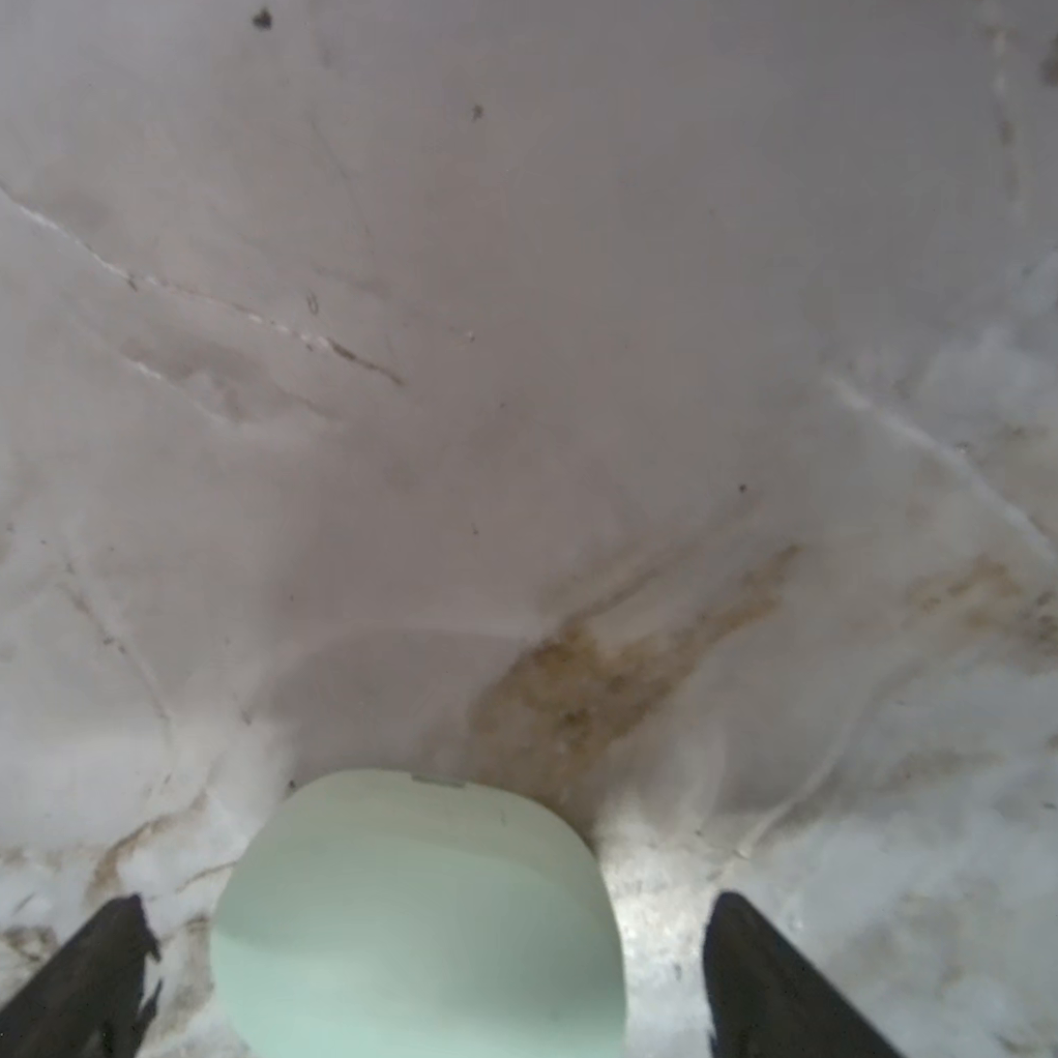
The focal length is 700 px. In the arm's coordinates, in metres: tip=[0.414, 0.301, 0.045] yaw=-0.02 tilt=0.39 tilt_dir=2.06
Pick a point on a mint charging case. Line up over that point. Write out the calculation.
Mint charging case: pixel (417, 987)
Where the gripper would land: (419, 934)
Offset right in the picture ≈ 0.001 m
Offset up in the picture ≈ -0.003 m
Picture right, in the arm's axes = (cos(yaw), sin(yaw)) = (cos(-0.02), sin(-0.02)) = (1.000, -0.020)
Picture up, in the arm's axes = (-sin(yaw), cos(yaw)) = (0.020, 1.000)
Move = offset right × picture right + offset up × picture up = 0.001 × (1.000, -0.020) + (-0.003) × (0.020, 1.000) = (0.001, -0.003) m
New position = tip + move = (0.414, 0.301) + (0.001, -0.003) = (0.415, 0.298) m
Length of the move = √(0.001² + (-0.003)²) = 0.003 m
Lined up before moving (within 0.02 m)? 0.003 < 0.02, so yes
